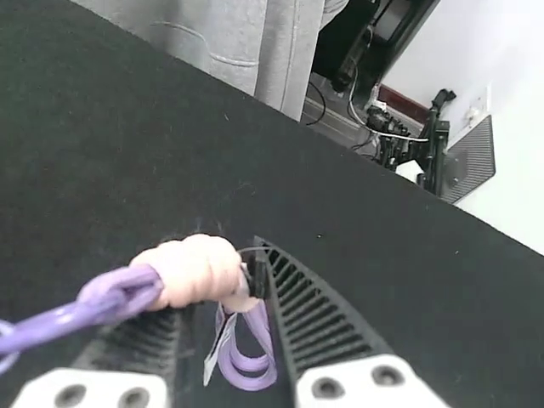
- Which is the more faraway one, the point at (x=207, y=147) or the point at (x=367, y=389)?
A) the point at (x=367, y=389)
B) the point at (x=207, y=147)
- B)
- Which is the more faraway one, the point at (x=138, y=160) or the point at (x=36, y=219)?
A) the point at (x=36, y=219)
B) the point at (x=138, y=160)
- B)
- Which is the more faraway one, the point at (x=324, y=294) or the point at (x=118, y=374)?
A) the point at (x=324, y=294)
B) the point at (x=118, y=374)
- A)
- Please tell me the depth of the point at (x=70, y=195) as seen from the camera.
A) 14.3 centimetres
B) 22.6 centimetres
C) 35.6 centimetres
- B)
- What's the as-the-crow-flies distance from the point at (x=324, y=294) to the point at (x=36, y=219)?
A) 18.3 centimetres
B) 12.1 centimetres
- A)
